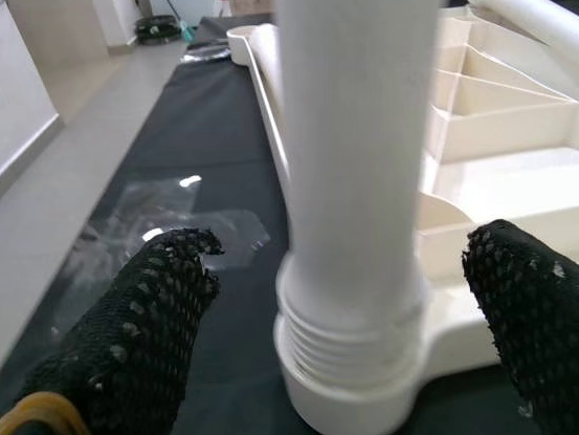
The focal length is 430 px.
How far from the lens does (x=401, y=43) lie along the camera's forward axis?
80 mm

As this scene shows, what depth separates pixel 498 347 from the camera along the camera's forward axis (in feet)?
0.284

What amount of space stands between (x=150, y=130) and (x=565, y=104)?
364mm

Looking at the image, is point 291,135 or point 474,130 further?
point 474,130

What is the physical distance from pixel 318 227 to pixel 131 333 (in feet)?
0.192

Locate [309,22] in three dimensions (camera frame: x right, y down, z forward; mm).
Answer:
(4, -38, 82)

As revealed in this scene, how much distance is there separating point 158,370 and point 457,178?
0.886 ft

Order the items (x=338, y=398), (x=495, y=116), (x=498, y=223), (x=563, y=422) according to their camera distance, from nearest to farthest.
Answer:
1. (x=563, y=422)
2. (x=498, y=223)
3. (x=338, y=398)
4. (x=495, y=116)

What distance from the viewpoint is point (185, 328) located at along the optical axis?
0.082 m

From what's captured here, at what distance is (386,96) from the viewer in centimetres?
8.5

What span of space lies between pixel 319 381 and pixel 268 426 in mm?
48

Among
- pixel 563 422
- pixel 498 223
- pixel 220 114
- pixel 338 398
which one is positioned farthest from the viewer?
pixel 220 114

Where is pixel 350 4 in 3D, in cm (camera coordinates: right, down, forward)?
(1.1, -3.9, 7.7)

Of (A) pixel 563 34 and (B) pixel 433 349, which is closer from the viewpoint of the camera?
(B) pixel 433 349

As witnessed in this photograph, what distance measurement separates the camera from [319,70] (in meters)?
0.086

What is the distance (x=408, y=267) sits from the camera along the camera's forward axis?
12.0 centimetres

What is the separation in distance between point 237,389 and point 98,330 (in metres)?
0.135

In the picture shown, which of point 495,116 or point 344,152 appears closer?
point 344,152

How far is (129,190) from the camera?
33.2 cm

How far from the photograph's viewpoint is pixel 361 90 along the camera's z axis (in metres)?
0.086

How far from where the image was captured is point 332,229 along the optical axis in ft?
0.359

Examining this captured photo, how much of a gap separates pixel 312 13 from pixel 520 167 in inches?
10.98

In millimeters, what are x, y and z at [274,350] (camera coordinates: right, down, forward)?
(-6, 63, 201)
